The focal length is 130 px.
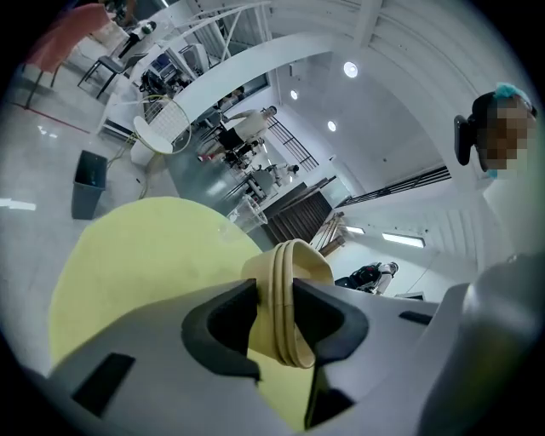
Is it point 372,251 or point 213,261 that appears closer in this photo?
point 213,261

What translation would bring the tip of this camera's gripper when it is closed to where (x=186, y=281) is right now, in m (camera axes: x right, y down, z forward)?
(-0.140, 0.045, 0.059)

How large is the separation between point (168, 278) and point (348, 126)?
6984mm

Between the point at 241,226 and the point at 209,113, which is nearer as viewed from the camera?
the point at 241,226

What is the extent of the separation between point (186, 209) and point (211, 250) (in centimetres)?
11.1

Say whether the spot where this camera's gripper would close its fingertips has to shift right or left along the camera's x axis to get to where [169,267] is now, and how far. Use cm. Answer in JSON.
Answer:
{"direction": "left", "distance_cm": 15.9}

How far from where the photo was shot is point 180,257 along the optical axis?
0.184 meters

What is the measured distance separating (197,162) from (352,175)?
6976mm

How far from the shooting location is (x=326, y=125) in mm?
5437

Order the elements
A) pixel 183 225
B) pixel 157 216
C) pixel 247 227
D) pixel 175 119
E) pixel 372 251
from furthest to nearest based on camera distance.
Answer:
pixel 372 251, pixel 175 119, pixel 247 227, pixel 183 225, pixel 157 216

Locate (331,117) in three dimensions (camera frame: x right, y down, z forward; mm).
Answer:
(2852, -4771, 4871)

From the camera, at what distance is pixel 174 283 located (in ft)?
0.480

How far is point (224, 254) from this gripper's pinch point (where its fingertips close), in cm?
23.6

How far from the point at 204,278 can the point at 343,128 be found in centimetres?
712.4

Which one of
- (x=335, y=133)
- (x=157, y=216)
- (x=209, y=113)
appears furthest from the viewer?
(x=335, y=133)

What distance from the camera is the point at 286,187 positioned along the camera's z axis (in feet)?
8.573

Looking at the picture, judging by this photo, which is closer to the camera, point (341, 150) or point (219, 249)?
point (219, 249)

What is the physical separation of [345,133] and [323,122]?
53.97 inches

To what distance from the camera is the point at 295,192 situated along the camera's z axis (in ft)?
8.408

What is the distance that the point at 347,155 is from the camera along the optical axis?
5.660m

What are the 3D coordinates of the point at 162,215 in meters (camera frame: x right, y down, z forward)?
(-0.197, -0.004, 0.192)

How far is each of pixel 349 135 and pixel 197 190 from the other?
6563 mm

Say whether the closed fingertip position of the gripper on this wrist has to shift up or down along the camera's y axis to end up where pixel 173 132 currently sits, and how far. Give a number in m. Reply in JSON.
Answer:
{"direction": "up", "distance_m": 0.892}

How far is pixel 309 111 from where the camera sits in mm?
5579

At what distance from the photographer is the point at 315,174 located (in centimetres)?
272.9

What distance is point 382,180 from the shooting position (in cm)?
466.5

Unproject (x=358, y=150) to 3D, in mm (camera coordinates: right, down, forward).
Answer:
(4022, -3170, 4923)
